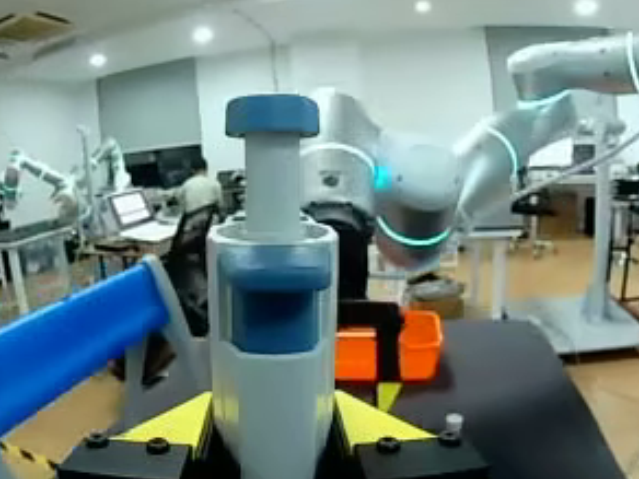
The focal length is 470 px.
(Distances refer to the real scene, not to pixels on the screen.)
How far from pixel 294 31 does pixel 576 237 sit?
13.237ft

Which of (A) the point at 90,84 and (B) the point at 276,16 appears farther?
(A) the point at 90,84

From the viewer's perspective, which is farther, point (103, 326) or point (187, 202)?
point (187, 202)

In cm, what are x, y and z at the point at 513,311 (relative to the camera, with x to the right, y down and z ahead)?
(119.3, 44.4, 265.7)

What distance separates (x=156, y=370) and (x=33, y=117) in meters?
4.296

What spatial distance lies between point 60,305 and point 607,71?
2.593ft

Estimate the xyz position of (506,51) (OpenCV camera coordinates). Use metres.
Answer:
(2.335, -2.250, 5.019)

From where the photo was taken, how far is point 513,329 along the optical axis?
0.880 metres

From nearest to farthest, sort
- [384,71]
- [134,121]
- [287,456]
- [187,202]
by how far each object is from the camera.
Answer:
[287,456] → [187,202] → [384,71] → [134,121]

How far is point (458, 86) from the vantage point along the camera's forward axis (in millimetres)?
5149

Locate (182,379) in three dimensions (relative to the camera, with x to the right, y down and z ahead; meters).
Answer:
(-0.232, 0.245, 0.754)

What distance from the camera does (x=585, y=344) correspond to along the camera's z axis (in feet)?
6.949

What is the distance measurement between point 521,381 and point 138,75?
630.5 cm

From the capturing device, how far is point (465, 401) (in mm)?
646

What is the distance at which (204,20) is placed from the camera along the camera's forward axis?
4.084 metres

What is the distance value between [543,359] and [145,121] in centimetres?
609.7

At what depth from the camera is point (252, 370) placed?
0.090 metres

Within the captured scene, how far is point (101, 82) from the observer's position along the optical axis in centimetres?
584.4

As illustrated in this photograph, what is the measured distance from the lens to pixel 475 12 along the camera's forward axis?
173.53 inches

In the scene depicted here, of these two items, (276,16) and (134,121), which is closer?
(276,16)

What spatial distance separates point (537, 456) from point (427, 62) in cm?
530.9

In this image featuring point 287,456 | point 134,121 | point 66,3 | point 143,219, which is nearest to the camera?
point 287,456

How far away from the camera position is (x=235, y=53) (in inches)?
217.80
